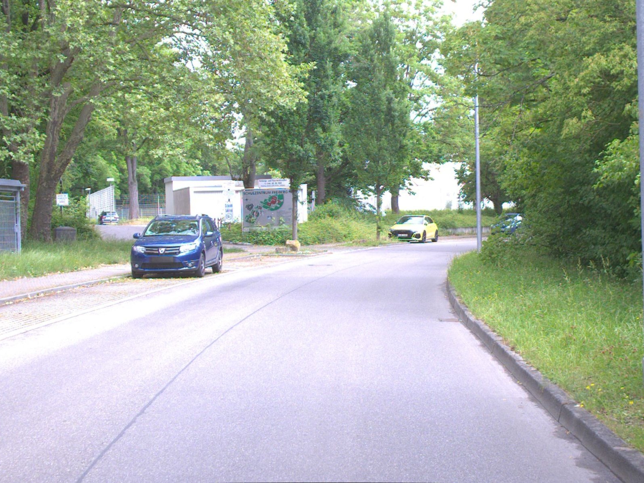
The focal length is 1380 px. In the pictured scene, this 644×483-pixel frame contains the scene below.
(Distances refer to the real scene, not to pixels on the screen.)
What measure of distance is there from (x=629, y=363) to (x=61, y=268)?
79.0 feet

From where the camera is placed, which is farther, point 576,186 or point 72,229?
point 72,229

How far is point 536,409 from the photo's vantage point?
11375 mm

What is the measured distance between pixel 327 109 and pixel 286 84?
4.92 metres

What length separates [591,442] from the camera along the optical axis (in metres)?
9.28

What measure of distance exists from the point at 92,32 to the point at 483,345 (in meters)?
24.8

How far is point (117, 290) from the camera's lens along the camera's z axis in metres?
28.4

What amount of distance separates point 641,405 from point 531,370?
2.91 metres

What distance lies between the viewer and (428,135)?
79864 mm

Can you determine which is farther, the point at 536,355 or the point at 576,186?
the point at 576,186

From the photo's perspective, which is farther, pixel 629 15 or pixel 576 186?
pixel 576 186

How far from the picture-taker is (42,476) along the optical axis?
828 cm

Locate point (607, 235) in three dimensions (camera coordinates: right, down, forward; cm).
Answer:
(554, -12, 2679)

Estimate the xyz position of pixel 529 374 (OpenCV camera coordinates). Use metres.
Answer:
(1.97, 1.25, 13.11)

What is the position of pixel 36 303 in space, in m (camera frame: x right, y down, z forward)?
(-4.99, 1.08, 24.08)

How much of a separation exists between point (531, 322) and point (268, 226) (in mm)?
49994

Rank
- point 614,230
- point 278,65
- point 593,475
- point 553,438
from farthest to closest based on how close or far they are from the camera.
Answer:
point 278,65 → point 614,230 → point 553,438 → point 593,475

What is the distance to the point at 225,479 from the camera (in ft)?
26.8

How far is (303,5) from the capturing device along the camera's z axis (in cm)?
4588

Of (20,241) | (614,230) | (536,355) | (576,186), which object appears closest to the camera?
(536,355)

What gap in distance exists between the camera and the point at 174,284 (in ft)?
96.8

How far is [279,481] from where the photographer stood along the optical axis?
8177mm

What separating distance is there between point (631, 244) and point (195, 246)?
11301 millimetres
